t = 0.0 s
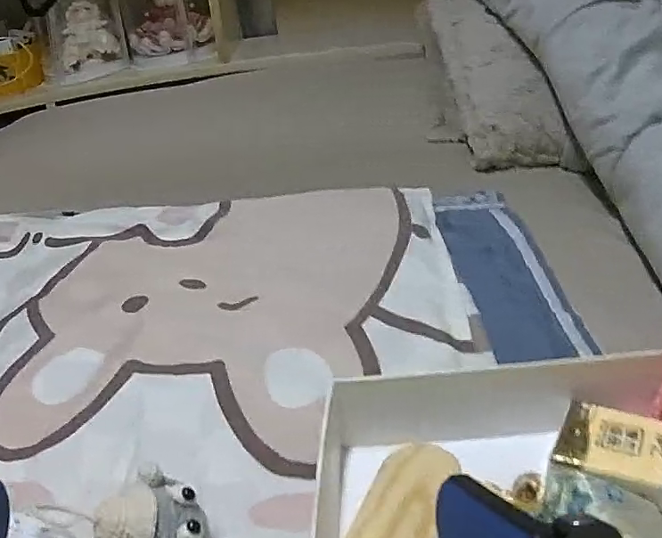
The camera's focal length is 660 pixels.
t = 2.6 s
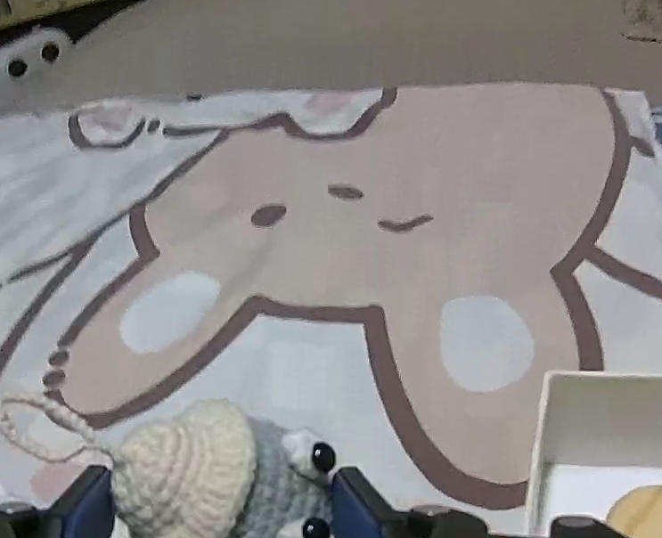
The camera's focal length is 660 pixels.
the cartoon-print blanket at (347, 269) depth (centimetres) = 36
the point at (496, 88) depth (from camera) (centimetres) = 48
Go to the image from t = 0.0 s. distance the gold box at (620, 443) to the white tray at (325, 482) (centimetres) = 16
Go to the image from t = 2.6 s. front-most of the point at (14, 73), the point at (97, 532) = point at (97, 532)
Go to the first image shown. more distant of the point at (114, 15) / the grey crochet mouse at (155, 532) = point at (114, 15)
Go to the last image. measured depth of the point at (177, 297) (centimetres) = 37
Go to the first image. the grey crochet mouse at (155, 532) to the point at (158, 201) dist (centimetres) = 49
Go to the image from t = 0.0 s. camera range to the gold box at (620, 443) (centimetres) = 32
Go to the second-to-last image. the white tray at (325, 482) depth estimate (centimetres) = 31
